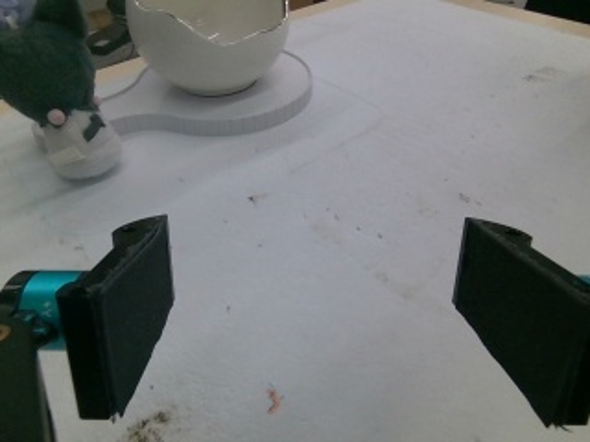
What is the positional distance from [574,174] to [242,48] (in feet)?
0.87

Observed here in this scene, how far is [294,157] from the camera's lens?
0.31 m

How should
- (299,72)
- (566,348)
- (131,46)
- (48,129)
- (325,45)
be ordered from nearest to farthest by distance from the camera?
(566,348), (48,129), (299,72), (325,45), (131,46)

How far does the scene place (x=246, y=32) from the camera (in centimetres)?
37.0

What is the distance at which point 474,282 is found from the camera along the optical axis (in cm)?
9.6

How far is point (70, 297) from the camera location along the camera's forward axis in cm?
6.5

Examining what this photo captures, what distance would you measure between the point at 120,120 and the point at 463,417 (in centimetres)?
31.3

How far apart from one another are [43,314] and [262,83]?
0.34 m

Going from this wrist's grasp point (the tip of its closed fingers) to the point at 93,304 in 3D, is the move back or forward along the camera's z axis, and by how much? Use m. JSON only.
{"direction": "back", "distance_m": 0.049}

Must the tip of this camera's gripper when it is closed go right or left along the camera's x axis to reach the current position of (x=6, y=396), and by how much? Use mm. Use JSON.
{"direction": "left", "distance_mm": 40}

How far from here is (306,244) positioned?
0.811 ft

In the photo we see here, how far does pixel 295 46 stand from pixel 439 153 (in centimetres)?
23.9

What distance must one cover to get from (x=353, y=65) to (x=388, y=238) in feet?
0.83

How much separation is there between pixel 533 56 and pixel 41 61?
483 millimetres

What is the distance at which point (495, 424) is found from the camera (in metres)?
0.18

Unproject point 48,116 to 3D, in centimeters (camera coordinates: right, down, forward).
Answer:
(-15.6, -6.6, 24.5)

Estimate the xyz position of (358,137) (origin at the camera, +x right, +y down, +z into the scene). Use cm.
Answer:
(5.2, -6.9, 33.3)

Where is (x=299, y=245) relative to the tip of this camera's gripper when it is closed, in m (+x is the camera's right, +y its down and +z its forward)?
(-0.001, 0.008, 0.132)

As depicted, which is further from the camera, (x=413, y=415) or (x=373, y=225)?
(x=373, y=225)

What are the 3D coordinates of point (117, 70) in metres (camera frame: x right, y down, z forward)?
(-0.209, -0.177, 0.458)

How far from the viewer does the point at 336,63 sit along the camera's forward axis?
0.43 metres

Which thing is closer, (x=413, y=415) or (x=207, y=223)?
(x=413, y=415)

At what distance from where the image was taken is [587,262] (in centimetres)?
24.3

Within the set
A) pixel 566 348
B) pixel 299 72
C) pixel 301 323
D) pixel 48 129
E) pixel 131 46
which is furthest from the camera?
pixel 131 46

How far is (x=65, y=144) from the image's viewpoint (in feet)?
0.84

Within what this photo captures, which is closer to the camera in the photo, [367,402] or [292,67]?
[367,402]

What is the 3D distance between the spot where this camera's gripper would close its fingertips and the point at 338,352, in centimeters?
10.3
